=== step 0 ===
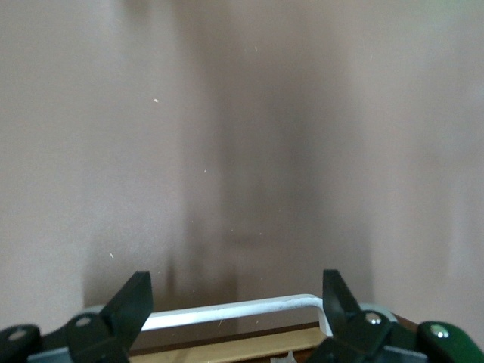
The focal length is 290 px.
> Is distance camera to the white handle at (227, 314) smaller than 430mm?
yes
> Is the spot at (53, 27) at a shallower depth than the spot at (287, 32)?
yes
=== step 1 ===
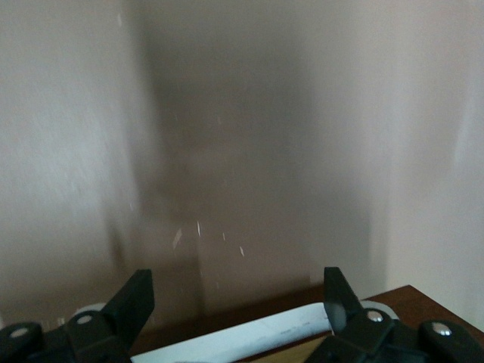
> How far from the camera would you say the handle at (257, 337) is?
191mm
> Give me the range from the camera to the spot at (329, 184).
306mm
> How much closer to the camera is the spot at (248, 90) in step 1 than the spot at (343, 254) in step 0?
134mm
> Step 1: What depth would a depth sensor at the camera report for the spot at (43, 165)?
227mm
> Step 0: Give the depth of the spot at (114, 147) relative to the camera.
350mm
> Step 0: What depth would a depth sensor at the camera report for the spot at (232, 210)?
372mm
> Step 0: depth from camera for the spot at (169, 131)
364mm
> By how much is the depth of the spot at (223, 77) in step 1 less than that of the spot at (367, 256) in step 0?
150mm
